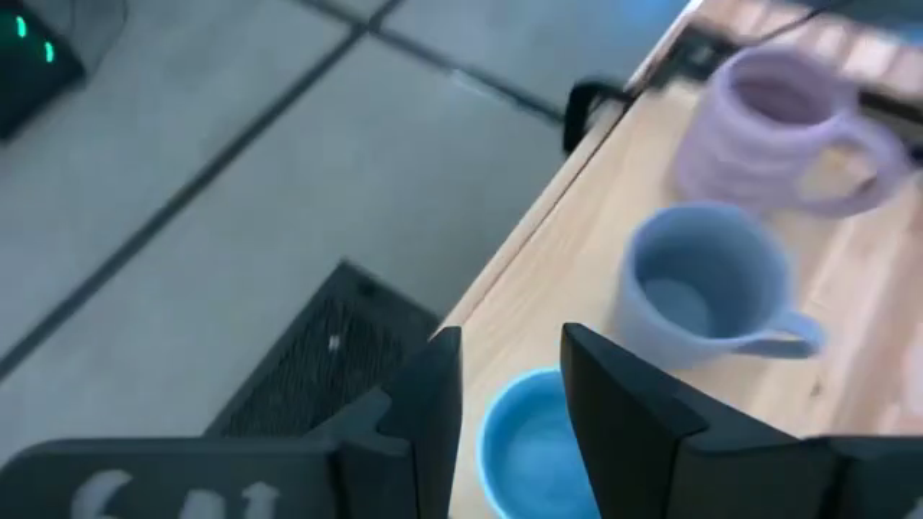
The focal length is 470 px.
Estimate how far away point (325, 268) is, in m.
1.56
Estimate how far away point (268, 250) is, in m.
1.62
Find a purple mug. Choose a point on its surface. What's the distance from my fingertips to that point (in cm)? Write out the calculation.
Where the fingertips would meet: at (509, 346), depth ≈ 11.0 cm
Purple mug: at (776, 110), depth ≈ 33.3 cm
Ahead = object depth − fingertip depth = 33.3 − 11.0 = 22.3 cm
Right of the fingertips ≈ 21.4 cm
Down from the fingertips ≈ -13.0 cm
Distance = √(ahead² + right² + down²) = √(22.3² + 21.4² + (-13.0)²) = 33.5 cm
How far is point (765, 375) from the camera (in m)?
0.46
